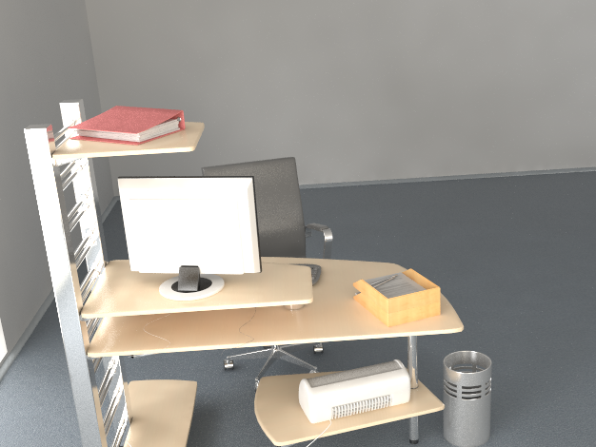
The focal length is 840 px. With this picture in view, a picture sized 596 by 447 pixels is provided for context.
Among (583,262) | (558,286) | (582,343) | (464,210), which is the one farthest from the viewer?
(464,210)

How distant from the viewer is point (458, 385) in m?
3.53

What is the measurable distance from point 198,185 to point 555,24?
5.11 metres

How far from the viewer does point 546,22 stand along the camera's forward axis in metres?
7.23

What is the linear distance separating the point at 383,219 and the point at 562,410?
119 inches

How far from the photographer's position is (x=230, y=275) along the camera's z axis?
3.32 metres

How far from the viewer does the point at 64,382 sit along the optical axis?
175 inches

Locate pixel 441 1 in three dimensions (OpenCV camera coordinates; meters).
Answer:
(1.21, -1.87, 7.17)

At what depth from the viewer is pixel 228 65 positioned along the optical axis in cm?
732

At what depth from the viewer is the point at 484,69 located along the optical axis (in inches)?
290

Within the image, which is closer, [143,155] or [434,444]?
[434,444]

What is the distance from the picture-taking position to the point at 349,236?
250 inches

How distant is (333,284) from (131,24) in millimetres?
4388

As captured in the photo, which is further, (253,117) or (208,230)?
(253,117)

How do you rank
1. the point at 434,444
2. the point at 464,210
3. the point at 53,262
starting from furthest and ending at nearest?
the point at 464,210
the point at 434,444
the point at 53,262

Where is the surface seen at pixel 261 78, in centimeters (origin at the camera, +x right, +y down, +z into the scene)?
(-31, -124, 736)

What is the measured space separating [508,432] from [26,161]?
3.34 meters

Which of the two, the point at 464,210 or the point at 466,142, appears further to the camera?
the point at 466,142

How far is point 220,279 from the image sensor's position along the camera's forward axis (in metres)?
3.26

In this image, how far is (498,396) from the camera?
400cm

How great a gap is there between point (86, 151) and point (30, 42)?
304 centimetres

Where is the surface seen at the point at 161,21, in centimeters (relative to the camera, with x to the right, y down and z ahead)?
(-113, -168, 720)

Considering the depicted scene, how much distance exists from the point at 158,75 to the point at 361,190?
2.00m
